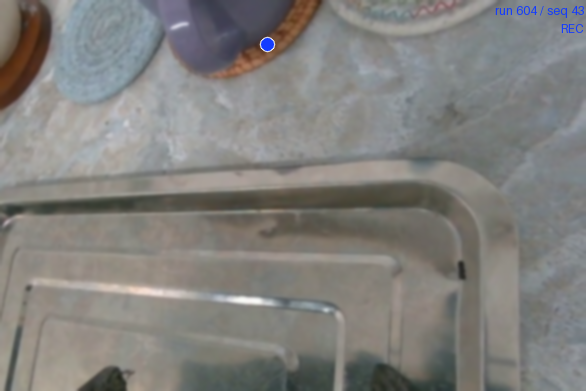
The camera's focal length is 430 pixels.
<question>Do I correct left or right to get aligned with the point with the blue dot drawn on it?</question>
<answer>right</answer>
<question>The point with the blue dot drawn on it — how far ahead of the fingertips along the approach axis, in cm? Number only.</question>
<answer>19.1</answer>
